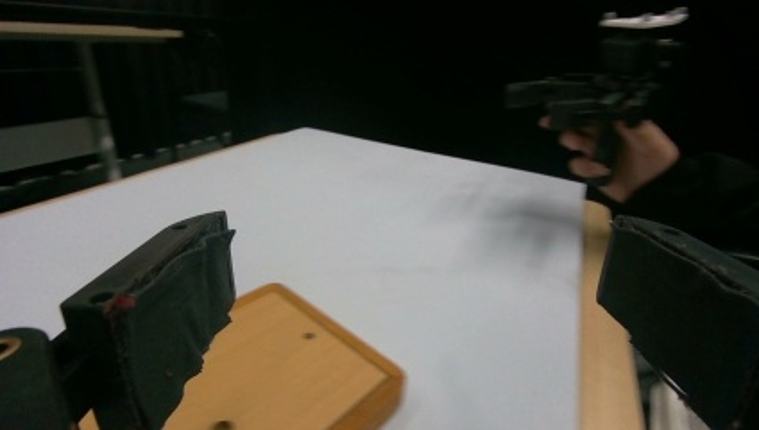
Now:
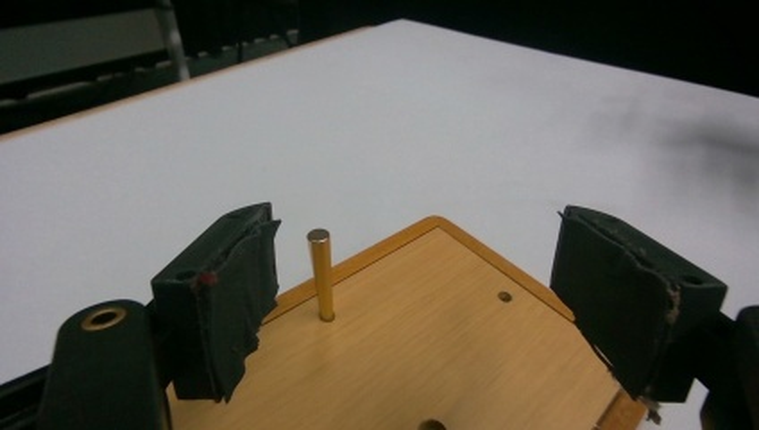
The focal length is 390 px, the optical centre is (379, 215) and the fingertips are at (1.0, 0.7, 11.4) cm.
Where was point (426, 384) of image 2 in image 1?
[229, 397]
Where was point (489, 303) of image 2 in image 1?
[294, 341]
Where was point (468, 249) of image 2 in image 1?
[291, 305]
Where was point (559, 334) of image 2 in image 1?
[339, 359]
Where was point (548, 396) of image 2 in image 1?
[315, 399]
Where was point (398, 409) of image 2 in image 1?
[200, 416]
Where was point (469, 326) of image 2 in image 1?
[274, 357]
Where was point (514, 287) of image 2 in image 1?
[318, 329]
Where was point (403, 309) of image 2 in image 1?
[227, 349]
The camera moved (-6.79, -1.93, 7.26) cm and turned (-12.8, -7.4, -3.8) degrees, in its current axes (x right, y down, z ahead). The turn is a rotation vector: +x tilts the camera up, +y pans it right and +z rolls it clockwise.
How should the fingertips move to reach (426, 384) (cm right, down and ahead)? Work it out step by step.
Same point in image 1: (229, 397)
Lens distortion: small
With the camera's turn undone = (229, 397) rotated by (12.8, 7.4, 3.8) degrees = (285, 287)
Shift in x = 285 - 426 = -141 px
Pixels from centre = 285 - 379 = -94 px
Depth = (focal length * move right - pixels from centre * move ahead) / shift = (390 * (-6.79) - (-94) * 7.26) / (-141) = (-2648.1 - (-682.44)) / (-141) = -1965.66 / (-141) = 13.9 cm
Right of the camera = (x - centre x) * depth / focal length = (426 - 379) * 13.9 / 390 = 1.7 cm
Down from the camera = (y - centre y) * depth / focal length = (384 - 215) * 13.9 / 390 = 6.0 cm
From the fingertips = (right, down, depth) - fingertips = (1.7, 6.0, 13.9) - (1.0, 0.7, 11.4) = (0.7, 5.3, 2.5) cm
Would the fingertips close on that exact spot? no
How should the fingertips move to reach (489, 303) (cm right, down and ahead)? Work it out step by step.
Same point in image 1: (294, 341)
Lens distortion: small
With the camera's turn undone = (294, 341) rotated by (12.8, 7.4, 3.8) degrees = (343, 244)
Shift in x = 343 - 489 = -146 px
Pixels from centre = 343 - 379 = -36 px
Depth = (focal length * move right - pixels from centre * move ahead) / shift = (390 * (-6.79) - (-36) * 7.26) / (-146) = (-2648.1 - (-261.36)) / (-146) = -2386.74 / (-146) = 16.3 cm
Right of the camera = (x - centre x) * depth / focal length = (489 - 379) * 16.3 / 390 = 4.6 cm
Down from the camera = (y - centre y) * depth / focal length = (303 - 215) * 16.3 / 390 = 3.7 cm
From the fingertips = (right, down, depth) - fingertips = (4.6, 3.7, 16.3) - (1.0, 0.7, 11.4) = (3.6, 3.0, 4.9) cm
Would the fingertips close on that exact spot? no
